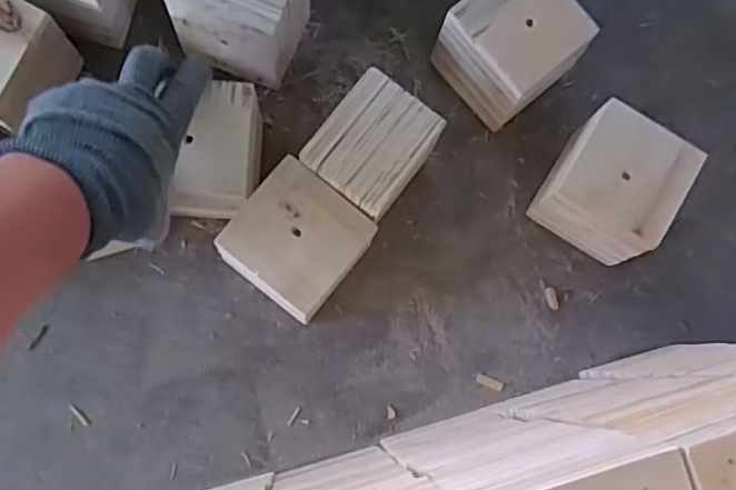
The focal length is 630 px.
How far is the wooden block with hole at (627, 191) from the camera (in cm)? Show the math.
Opposite edges: (658, 122), (580, 250)
Actual span ≈ 12.8 cm
Span in pixels = √((658 - 580)² + (250 - 122)²) = 150 px
Depth = focal length · actual span / span in pixels = 630 · 12.8 / 150 = 53.8 cm
